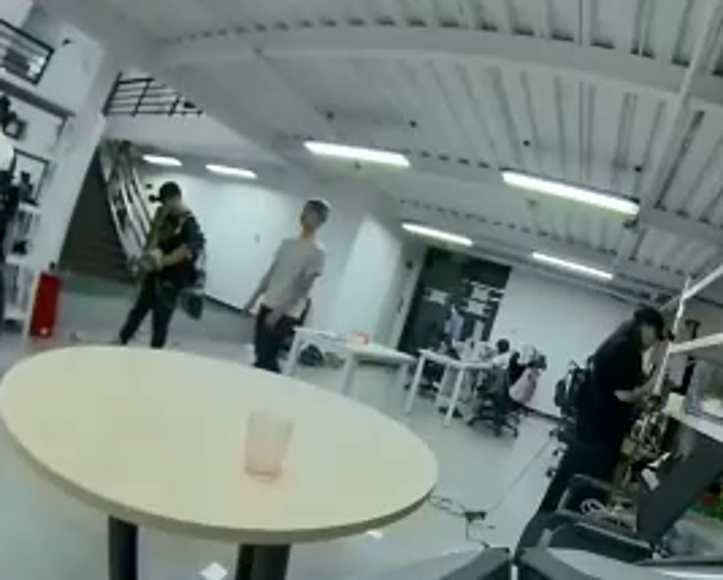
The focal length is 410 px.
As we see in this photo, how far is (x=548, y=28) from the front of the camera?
2.12 metres

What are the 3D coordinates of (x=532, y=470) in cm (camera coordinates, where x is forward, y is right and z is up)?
(340.6, 154.8, -172.9)

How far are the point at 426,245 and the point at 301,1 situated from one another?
3.33 meters

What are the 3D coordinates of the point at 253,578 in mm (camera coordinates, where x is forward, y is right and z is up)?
(856, -296, -649)

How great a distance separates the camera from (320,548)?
166.3cm

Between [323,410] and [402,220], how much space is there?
14.955ft

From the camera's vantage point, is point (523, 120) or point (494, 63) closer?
point (494, 63)

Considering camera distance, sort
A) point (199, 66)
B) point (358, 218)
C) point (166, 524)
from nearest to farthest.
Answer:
point (166, 524) → point (199, 66) → point (358, 218)

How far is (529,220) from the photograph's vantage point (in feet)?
15.51

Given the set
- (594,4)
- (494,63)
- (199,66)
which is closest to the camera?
(594,4)

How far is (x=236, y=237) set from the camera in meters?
6.20

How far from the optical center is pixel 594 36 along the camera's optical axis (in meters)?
1.99

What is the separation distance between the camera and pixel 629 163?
9.779 feet

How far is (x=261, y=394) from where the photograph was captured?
1222 mm

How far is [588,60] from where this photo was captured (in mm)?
2009

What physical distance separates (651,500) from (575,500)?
534mm

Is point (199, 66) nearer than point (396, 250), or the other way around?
point (199, 66)

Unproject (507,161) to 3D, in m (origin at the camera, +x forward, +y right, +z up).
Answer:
(4.060, 1.448, 1.390)

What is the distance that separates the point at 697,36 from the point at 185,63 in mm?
4260

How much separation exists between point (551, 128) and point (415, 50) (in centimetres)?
134.6

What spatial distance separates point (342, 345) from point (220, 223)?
13.438ft

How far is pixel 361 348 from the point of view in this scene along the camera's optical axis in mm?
3021

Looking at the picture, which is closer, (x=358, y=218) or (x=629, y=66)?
(x=629, y=66)
